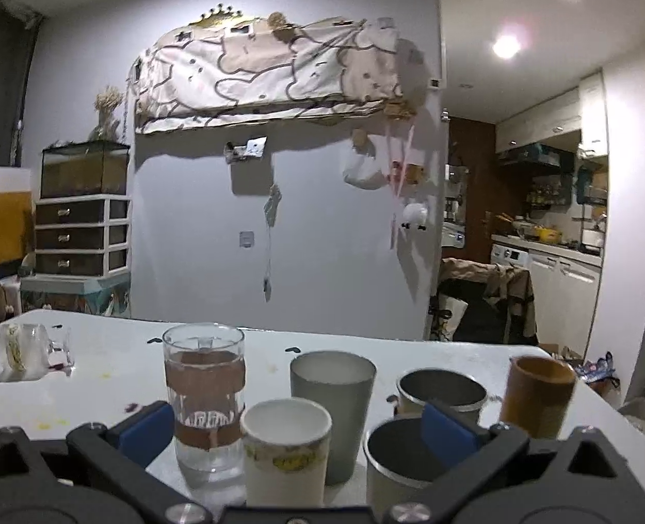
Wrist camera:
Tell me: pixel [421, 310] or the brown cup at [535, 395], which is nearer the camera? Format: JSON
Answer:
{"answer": "brown cup at [535, 395]"}
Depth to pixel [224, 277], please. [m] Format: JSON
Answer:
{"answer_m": 1.29}
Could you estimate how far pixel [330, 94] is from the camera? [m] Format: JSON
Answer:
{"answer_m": 1.16}
